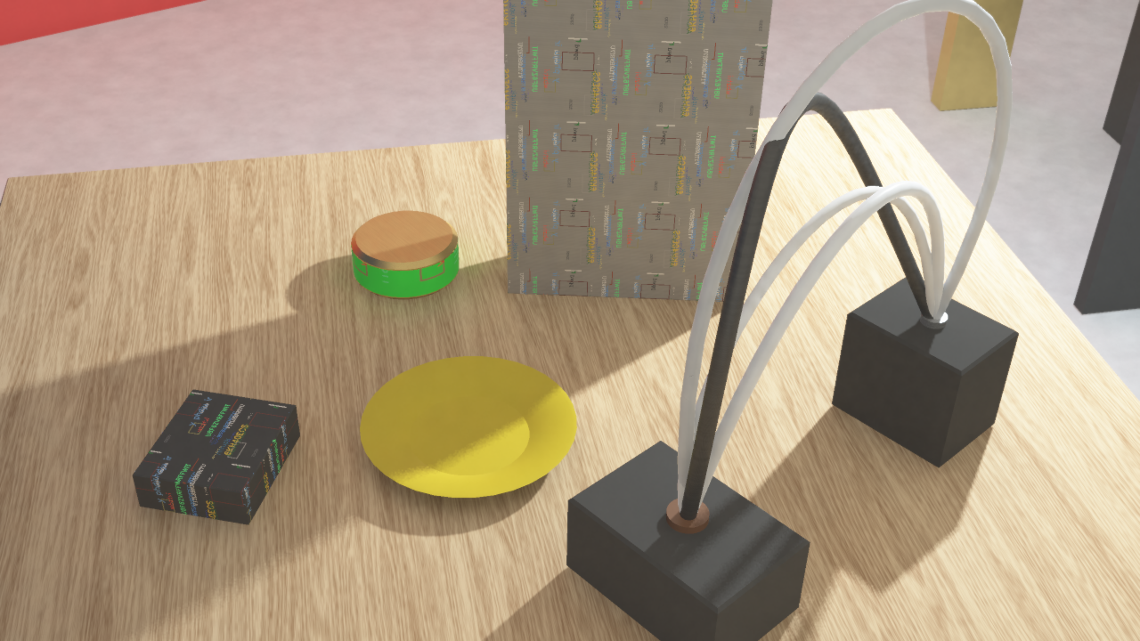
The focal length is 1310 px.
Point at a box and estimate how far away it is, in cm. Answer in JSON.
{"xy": [217, 457], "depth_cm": 83.7}
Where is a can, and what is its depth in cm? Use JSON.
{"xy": [405, 255], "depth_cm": 101.9}
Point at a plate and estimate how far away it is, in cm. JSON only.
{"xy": [468, 426], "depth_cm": 90.3}
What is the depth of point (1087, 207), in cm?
263.5
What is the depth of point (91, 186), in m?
1.16
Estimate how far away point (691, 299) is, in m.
1.03
